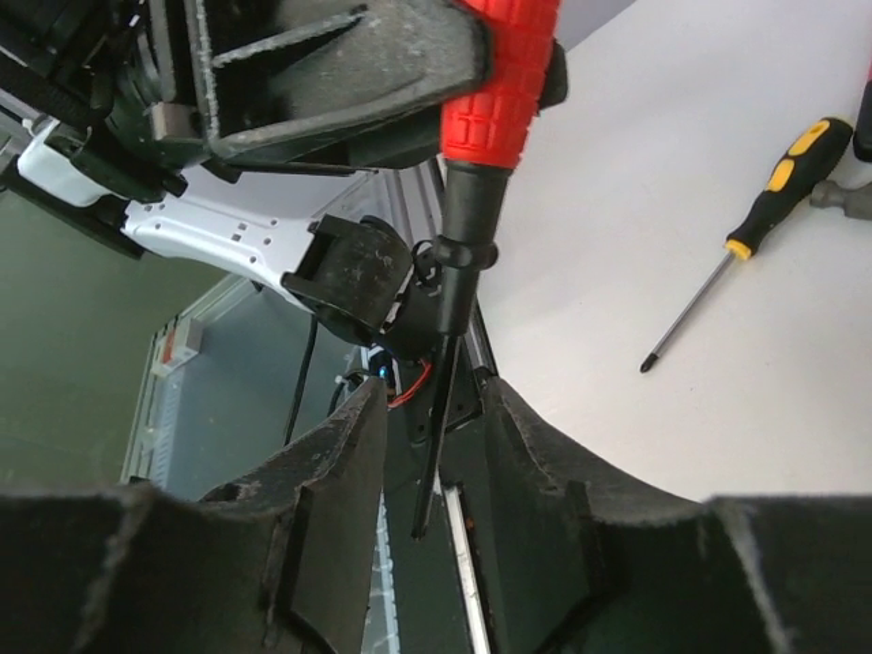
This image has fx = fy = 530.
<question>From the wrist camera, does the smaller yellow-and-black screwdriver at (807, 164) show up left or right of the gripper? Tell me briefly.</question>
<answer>Right, that's it.</answer>
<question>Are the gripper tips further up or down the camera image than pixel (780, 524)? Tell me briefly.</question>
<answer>The gripper tips are further up in the camera image.</answer>
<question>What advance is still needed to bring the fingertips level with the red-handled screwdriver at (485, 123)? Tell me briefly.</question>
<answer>Roughly 2.3cm.</answer>
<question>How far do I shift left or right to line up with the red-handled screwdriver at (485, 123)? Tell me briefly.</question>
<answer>Around 1.2cm right.</answer>
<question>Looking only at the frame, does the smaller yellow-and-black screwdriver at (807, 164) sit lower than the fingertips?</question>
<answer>No.</answer>
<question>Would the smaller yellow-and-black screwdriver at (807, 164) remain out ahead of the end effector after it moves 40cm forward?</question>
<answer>No</answer>
